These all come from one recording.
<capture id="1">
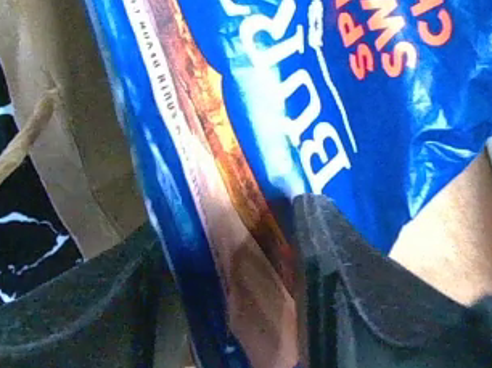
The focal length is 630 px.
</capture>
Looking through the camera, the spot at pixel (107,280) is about 9.2 centimetres away.
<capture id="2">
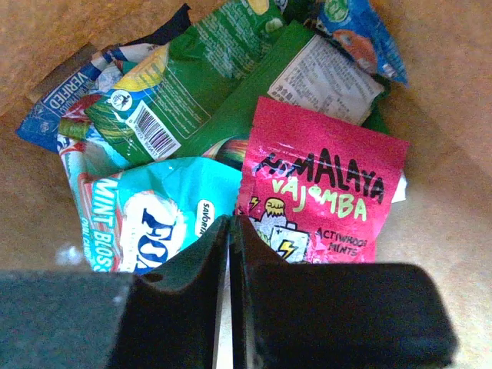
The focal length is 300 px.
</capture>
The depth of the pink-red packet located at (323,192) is 16.2 centimetres.
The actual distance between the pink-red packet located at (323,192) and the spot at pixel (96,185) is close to 12.3 centimetres.
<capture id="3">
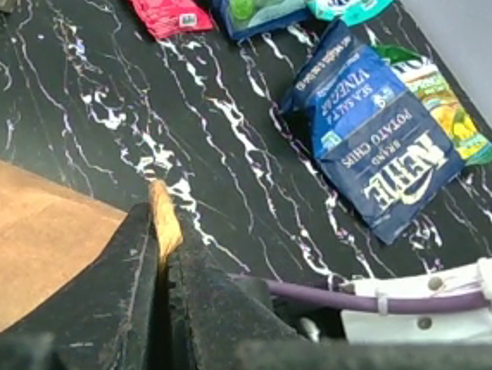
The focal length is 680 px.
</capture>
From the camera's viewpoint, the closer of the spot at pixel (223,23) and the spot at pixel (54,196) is the spot at pixel (54,196).
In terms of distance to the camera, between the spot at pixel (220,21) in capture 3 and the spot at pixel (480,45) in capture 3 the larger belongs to the spot at pixel (480,45) in capture 3.
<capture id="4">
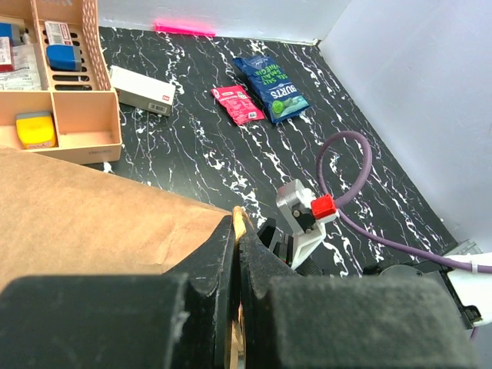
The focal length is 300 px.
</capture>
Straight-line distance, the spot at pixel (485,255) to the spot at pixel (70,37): 70.5 centimetres.
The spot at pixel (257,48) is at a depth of 82.6 centimetres.
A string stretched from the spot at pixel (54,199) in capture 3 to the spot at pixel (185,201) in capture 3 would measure 32.2 centimetres.
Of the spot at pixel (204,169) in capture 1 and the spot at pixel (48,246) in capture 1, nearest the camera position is the spot at pixel (204,169) in capture 1.
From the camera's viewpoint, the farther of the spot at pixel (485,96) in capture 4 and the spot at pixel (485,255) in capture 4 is the spot at pixel (485,96) in capture 4.
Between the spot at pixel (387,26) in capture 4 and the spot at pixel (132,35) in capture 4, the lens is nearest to the spot at pixel (132,35) in capture 4.
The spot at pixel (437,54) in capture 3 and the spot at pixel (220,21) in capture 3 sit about 36.4 centimetres from each other.
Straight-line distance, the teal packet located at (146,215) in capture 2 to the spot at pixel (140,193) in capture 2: 1.3 centimetres.
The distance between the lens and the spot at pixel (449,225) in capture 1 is 23.6 centimetres.
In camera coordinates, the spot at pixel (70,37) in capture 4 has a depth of 55.4 centimetres.
